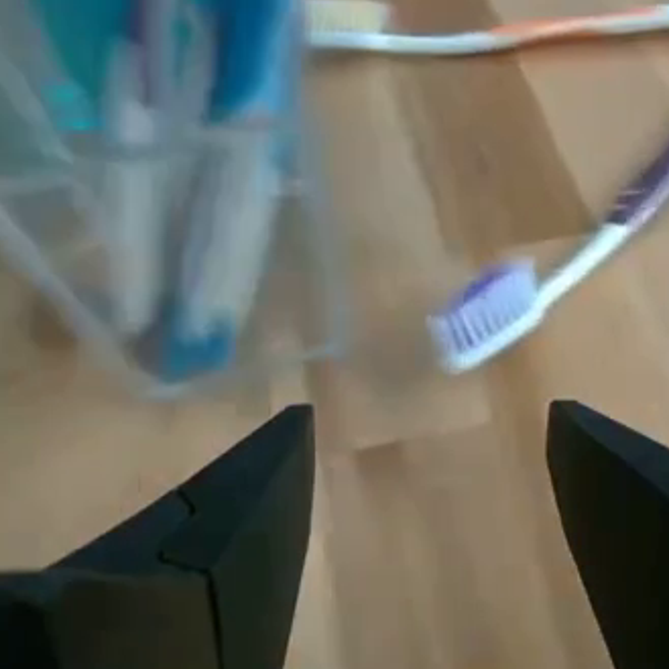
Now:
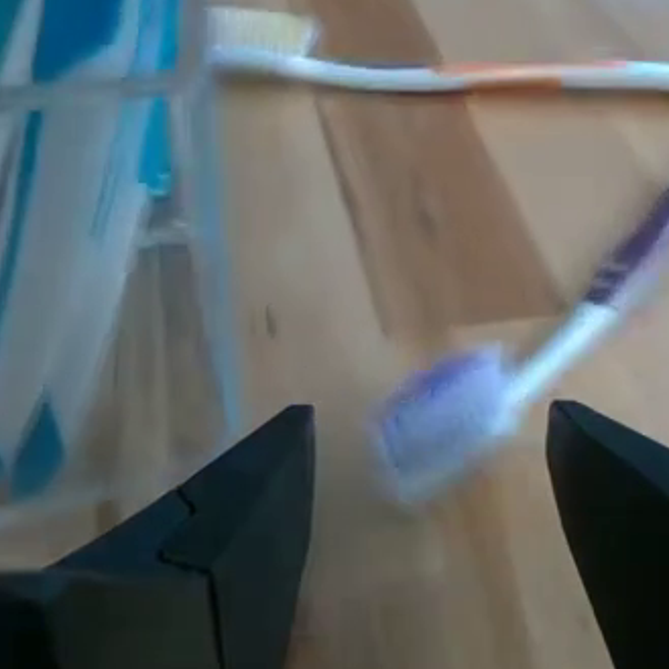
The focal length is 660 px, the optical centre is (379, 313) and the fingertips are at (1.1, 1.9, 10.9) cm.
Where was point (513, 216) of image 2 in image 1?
[553, 154]
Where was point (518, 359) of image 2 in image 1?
[547, 270]
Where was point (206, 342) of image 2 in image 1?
[316, 266]
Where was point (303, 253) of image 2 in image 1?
[385, 195]
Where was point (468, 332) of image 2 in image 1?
[511, 251]
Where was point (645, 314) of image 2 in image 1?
[658, 229]
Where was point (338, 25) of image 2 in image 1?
[408, 1]
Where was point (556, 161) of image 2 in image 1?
[593, 103]
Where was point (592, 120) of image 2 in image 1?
[634, 60]
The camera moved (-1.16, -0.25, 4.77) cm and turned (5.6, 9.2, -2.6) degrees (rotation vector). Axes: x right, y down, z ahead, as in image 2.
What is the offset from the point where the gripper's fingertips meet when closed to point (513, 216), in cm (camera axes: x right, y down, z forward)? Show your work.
Same point in image 1: (553, 154)
Lens distortion: small
Without the rotation = (553, 154) rotated by (-5.6, -9.2, 2.6) degrees = (446, 230)
Parallax in x = 446 - 513 = -67 px
Pixels from centre = 446 - 379 = 67 px
Depth = (focal length * move right - pixels from centre * move ahead) / parallax = (660 * (-1.16) - 67 * 4.77) / (-67) = (-765.6 - 319.59) / (-67) = -1085.19 / (-67) = 16.2 cm
Right of the camera = (x - centre x) * depth / focal length = (513 - 379) * 16.2 / 660 = 3.3 cm
Down from the camera = (y - centre y) * depth / focal length = (216 - 313) * 16.2 / 660 = -2.4 cm
Offset = (right, down, depth) - fingertips = (3.3, -2.4, 16.2) - (1.1, 1.9, 10.9) = (2.2, -4.3, 5.3) cm
If I closed now, would that point be between the fingertips? no
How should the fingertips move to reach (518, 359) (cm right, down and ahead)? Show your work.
Same point in image 1: (547, 270)
Lens distortion: small
Without the rotation = (547, 270) rotated by (-5.6, -9.2, 2.6) degrees = (438, 340)
Parallax in x = 438 - 518 = -80 px
Pixels from centre = 438 - 379 = 59 px
Depth = (focal length * move right - pixels from centre * move ahead) / parallax = (660 * (-1.16) - 59 * 4.77) / (-80) = (-765.6 - 281.43) / (-80) = -1047.03 / (-80) = 13.1 cm
Right of the camera = (x - centre x) * depth / focal length = (518 - 379) * 13.1 / 660 = 2.8 cm
Down from the camera = (y - centre y) * depth / focal length = (359 - 313) * 13.1 / 660 = 0.9 cm
Offset = (right, down, depth) - fingertips = (2.8, 0.9, 13.1) - (1.1, 1.9, 10.9) = (1.7, -1.0, 2.2) cm
If I closed now, would that point be between the fingertips? no
